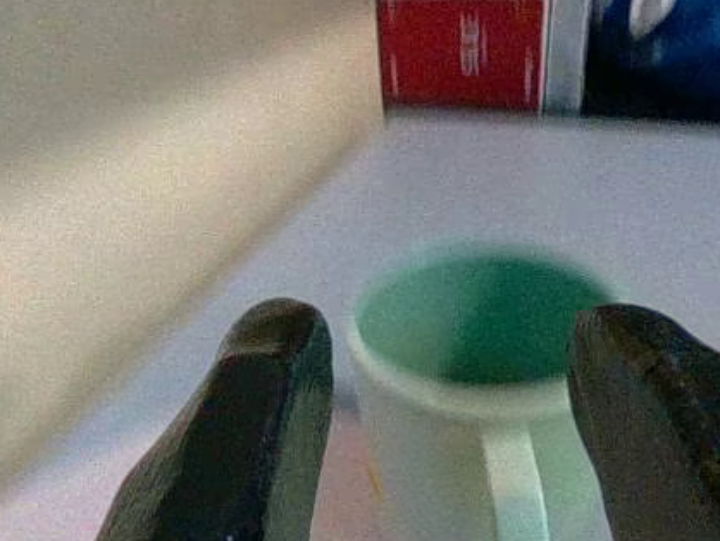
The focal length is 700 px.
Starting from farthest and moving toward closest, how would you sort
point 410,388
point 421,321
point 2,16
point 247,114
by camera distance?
point 247,114 > point 2,16 > point 421,321 > point 410,388

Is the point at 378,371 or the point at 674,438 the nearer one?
the point at 674,438

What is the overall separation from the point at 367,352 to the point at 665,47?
531 mm

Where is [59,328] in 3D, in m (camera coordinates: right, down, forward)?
(-0.136, 0.026, 0.325)

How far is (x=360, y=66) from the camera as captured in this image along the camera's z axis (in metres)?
0.611

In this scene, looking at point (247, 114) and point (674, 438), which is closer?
point (674, 438)

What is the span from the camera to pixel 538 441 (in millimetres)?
164

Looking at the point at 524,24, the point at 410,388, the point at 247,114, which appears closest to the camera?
the point at 410,388

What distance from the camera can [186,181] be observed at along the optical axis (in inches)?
15.78

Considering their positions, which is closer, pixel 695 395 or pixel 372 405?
pixel 695 395

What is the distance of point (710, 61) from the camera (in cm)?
58.7

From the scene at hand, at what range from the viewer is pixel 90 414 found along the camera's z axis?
0.290m

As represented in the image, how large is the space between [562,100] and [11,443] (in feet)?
1.655

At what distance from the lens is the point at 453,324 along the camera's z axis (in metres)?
0.239

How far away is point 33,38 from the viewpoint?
0.293 meters

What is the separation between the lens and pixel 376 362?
7.04 inches

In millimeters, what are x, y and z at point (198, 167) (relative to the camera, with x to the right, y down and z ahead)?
(-92, -59, 410)

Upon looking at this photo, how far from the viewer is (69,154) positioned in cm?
31.8

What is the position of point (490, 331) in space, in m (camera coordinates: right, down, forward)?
(0.045, 0.021, 0.238)

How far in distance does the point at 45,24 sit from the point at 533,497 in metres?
0.269

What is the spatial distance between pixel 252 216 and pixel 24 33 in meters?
0.204

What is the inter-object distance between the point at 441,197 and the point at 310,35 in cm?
16.7
